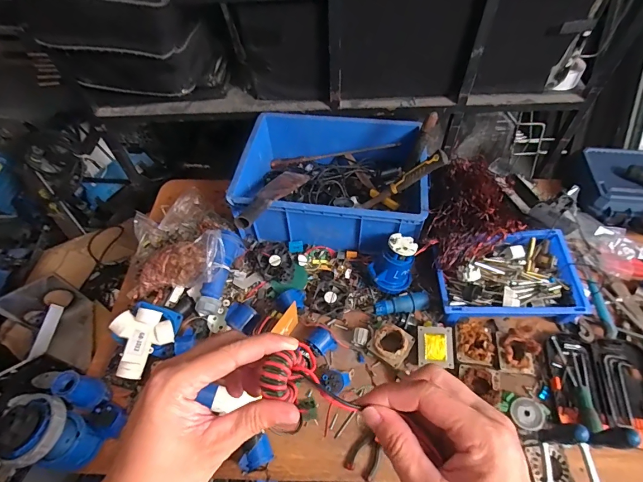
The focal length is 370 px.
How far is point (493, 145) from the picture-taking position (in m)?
1.484

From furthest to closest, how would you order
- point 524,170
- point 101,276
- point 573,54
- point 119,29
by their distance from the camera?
point 524,170 > point 101,276 > point 573,54 > point 119,29

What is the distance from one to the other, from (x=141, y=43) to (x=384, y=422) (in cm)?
97.6

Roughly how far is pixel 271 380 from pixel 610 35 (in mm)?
1253

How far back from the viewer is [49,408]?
64.5cm

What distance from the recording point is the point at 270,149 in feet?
3.835

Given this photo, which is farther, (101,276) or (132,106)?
(101,276)

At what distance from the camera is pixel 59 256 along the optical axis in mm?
1330

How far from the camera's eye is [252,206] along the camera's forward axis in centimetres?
83.2

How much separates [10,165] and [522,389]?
2.262m

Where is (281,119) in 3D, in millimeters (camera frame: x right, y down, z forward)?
(-123, -368, 1110)

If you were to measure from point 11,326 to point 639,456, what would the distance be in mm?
1676

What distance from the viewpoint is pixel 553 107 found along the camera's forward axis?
107.1cm

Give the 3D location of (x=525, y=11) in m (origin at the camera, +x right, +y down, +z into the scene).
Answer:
(0.500, -0.562, 0.896)

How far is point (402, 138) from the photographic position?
42.06 inches

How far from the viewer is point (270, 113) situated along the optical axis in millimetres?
1090

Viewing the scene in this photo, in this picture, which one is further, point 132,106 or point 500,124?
point 500,124

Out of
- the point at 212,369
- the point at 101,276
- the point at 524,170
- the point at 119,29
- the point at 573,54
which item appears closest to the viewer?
the point at 212,369

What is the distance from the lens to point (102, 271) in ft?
4.416

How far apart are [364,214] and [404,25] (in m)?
0.531

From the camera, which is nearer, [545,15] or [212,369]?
[212,369]

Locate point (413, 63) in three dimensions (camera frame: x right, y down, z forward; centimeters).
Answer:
(26.1, -50.1, 103.4)

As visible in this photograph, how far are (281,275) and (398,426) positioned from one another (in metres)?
0.726
